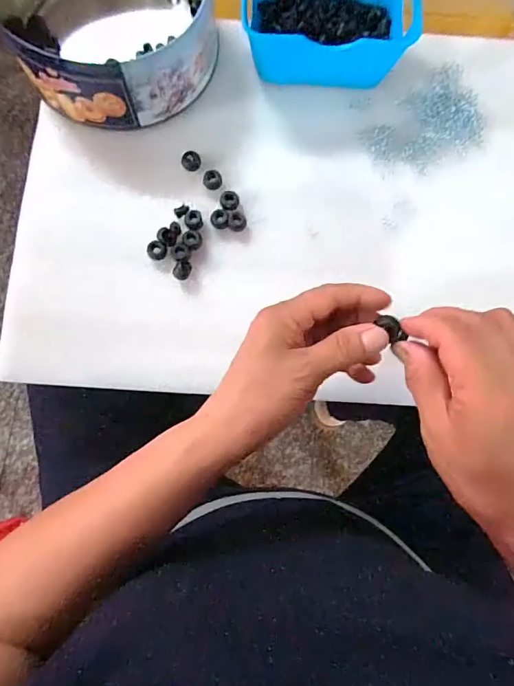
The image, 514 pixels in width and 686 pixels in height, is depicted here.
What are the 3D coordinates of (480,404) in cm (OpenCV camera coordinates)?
(11.3, 3.1, 21.4)

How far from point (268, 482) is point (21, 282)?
2.075 feet

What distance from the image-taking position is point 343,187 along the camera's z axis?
39.9 cm

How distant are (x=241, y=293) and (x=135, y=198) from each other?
0.13 m

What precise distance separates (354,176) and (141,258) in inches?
8.46

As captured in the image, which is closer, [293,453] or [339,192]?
[339,192]

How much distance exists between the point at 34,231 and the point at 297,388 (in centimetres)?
28.0

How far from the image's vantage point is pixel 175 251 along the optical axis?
0.38 metres

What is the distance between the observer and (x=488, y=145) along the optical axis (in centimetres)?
40.9

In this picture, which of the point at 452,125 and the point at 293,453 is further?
the point at 293,453

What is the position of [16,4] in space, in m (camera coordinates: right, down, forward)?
(-0.205, -0.289, 0.361)

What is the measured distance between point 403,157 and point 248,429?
1.035ft

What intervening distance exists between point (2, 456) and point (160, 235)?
738 millimetres

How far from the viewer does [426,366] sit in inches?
9.68

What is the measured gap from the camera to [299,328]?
26.0 centimetres

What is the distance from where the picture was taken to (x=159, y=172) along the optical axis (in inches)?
15.73

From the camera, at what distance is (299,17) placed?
404 mm

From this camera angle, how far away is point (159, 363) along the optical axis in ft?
1.21

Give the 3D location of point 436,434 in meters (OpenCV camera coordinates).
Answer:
(0.102, 0.052, 0.239)

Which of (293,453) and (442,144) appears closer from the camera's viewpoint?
(442,144)
